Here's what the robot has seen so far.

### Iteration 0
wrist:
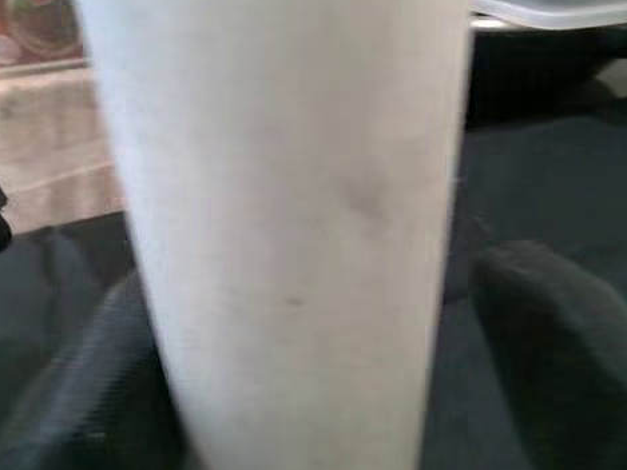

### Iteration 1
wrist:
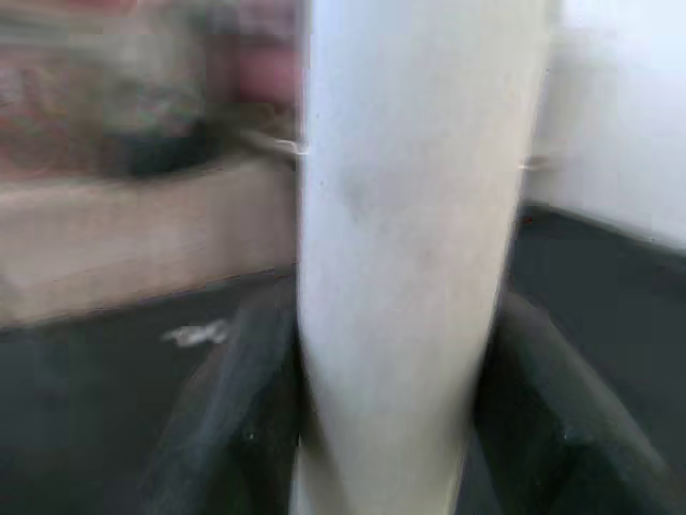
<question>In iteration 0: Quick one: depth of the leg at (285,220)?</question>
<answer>about 5.6 cm</answer>
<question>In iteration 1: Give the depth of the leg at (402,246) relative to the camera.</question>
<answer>about 6.0 cm</answer>
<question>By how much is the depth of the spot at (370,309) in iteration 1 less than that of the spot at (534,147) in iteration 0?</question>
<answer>35.5 cm</answer>
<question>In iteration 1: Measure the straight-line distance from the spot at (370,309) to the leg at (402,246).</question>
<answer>about 1.1 cm</answer>
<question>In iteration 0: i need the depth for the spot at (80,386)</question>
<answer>about 6.1 cm</answer>
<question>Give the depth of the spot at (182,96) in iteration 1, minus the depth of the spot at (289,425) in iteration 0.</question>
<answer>76.2 cm</answer>
